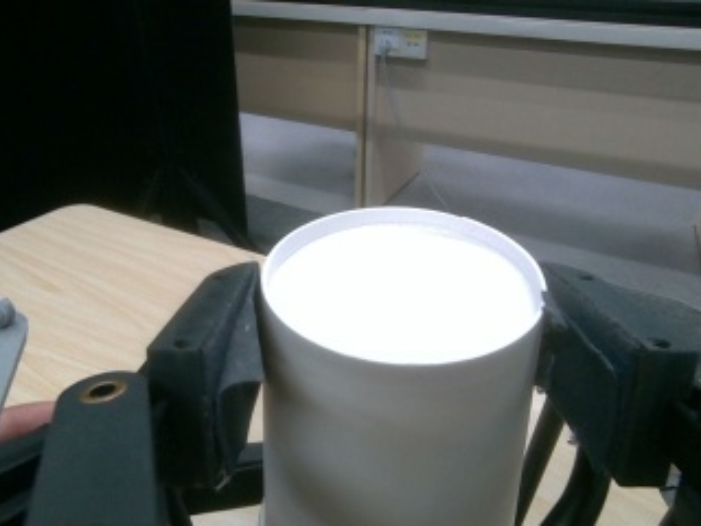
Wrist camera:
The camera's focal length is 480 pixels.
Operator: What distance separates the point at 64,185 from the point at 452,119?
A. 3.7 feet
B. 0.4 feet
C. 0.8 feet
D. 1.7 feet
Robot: A.
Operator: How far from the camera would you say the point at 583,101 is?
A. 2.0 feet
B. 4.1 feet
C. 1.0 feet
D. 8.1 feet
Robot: B.
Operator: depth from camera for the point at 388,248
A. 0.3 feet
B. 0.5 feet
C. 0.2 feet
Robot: A.
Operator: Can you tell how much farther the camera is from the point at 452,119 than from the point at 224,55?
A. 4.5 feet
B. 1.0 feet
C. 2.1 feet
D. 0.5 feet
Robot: B.
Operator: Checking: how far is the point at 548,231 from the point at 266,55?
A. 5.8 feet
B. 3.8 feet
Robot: B.
